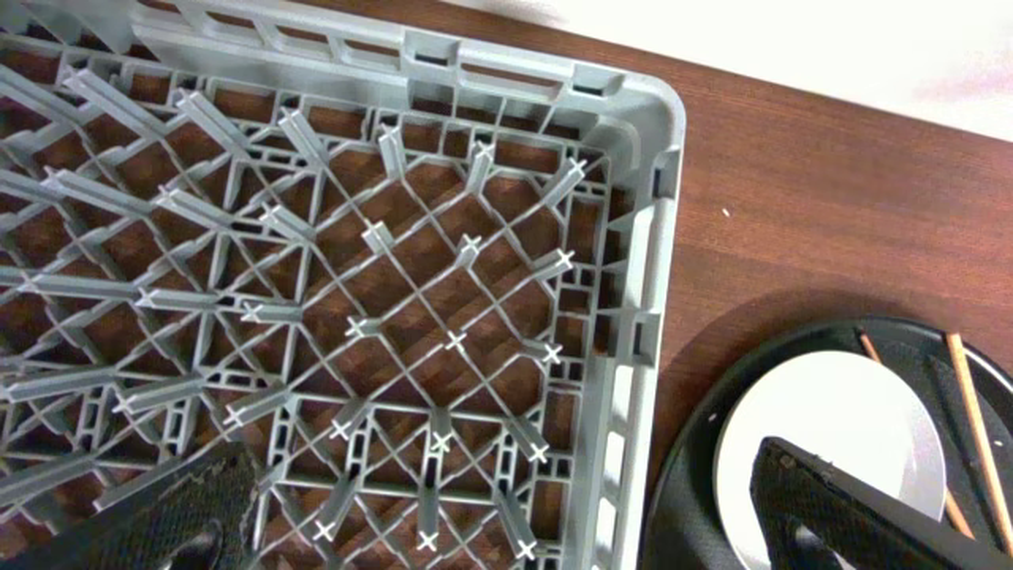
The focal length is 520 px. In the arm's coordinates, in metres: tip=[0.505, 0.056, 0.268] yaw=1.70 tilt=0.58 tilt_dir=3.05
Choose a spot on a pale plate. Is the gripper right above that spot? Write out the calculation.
Pale plate: at (831, 402)
Where the gripper would land: (451, 373)
Gap right in the picture: about 0.292 m
Gap up in the picture: about -0.022 m
Picture right, in the arm's axes = (cos(yaw), sin(yaw)) = (cos(1.70), sin(1.70)) = (-0.129, 0.992)
Picture up, in the arm's axes = (-sin(yaw), cos(yaw)) = (-0.992, -0.129)
Move = gap right * picture right + gap up * picture up = 0.292 * (-0.129, 0.992) + (-0.022) * (-0.992, -0.129) = (-0.016, 0.293) m
Target = tip + move = (0.505, 0.056) + (-0.016, 0.293) = (0.489, 0.349) m
Distance to move = sqrt((-0.016)^2 + 0.293^2) = 0.293 m
Lined up (within 0.02 m)? 0.293 >= 0.02, so no
